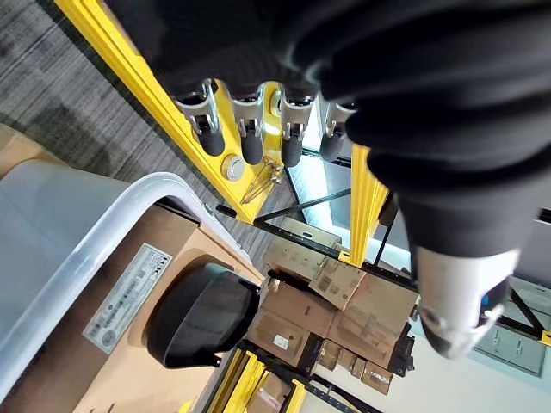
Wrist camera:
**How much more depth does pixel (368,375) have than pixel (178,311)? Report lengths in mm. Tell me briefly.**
Roughly 1570 millimetres farther from the camera.

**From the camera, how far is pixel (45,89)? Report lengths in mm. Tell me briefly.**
Estimated at 596 millimetres.

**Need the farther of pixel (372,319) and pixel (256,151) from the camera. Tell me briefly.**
The more distant is pixel (372,319).

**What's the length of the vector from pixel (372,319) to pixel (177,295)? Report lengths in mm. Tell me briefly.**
About 1465 millimetres.

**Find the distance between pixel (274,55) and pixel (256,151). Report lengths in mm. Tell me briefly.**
Estimated: 126 millimetres.

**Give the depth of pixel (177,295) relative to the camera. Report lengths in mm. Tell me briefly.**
371 millimetres or so.

